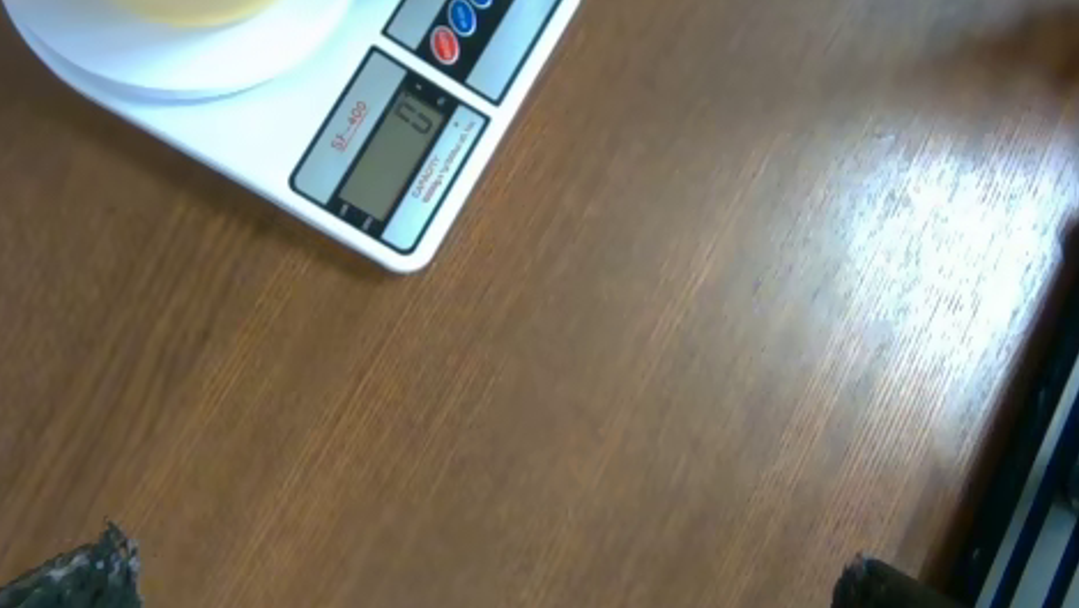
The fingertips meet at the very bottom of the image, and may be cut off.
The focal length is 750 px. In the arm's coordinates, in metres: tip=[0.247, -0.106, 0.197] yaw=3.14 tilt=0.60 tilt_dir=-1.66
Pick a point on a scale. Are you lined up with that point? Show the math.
Scale: pixel (343, 97)
Going straight down, the gripper lands at: (461, 485)
Error right in the image ≈ -0.048 m
Error up in the image ≈ 0.151 m
Image right, in the arm's axes = (cos(yaw), sin(yaw)) = (cos(3.14), sin(3.14)) = (-1.000, 0.002)
Image up, in the arm's axes = (-sin(yaw), cos(yaw)) = (-0.002, -1.000)
Move = error right * image right + error up * image up = -0.048 * (-1.000, 0.002) + 0.151 * (-0.002, -1.000) = (0.048, -0.151) m
Goal = tip + move = (0.247, -0.106) + (0.048, -0.151) = (0.295, -0.257) m
Distance to move = sqrt(0.048^2 + (-0.151)^2) = 0.158 m
Lined up (within 0.02 m)? 0.158 >= 0.02, so no
